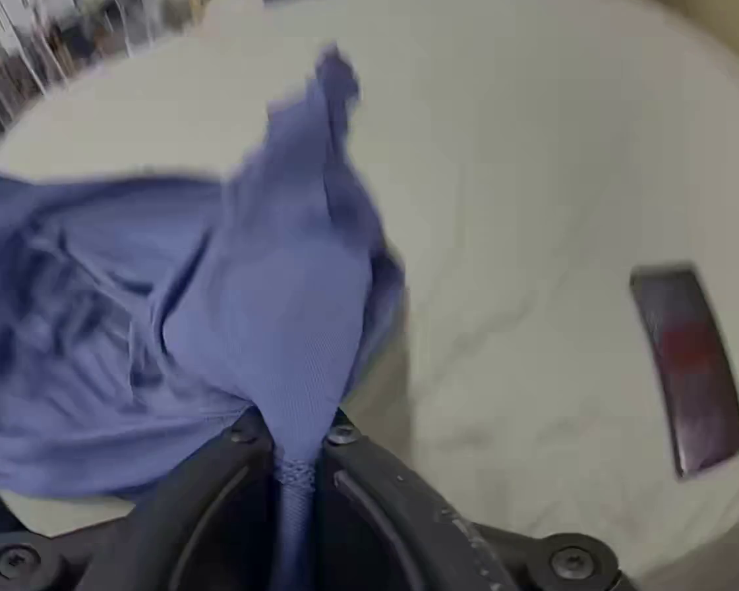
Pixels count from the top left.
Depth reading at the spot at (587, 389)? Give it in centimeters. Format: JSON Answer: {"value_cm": 24.1}
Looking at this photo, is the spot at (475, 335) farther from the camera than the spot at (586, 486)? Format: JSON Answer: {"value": true}
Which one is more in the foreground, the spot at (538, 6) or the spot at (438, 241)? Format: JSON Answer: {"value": "spot at (438, 241)"}
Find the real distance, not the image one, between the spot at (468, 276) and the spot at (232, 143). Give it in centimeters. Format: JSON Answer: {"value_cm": 36.4}
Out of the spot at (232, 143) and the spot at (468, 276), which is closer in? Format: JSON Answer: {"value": "spot at (468, 276)"}
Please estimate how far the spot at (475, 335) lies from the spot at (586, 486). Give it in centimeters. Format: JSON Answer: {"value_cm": 13.8}
